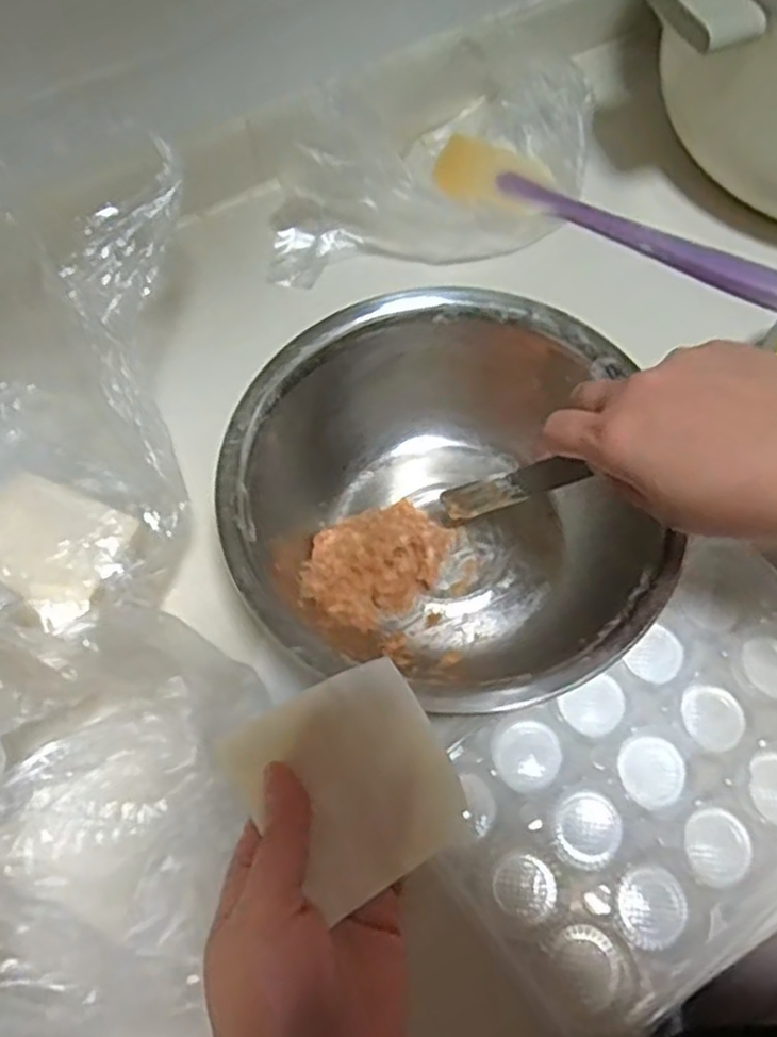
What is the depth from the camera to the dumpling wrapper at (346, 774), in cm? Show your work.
Edge pixels: (285, 701), (407, 875)
Actual size across the line of sight ≈ 8.3 cm
Size in the image = √((407 − 285)² + (875 − 701)²) = 213 px
Focal length ≈ 780 px
Depth = focal length × actual size ÷ size in the image = 780 × 8.3 ÷ 213 = 30.4 cm
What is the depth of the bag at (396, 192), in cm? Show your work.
Edge pixels: (282, 180), (590, 131)
Actual size across the line of sight ≈ 19.8 cm
Size in the image = √((590 − 282)² + (180 − 131)²) = 312 px
Depth = focal length × actual size ÷ size in the image = 780 × 19.8 ÷ 312 = 49.5 cm
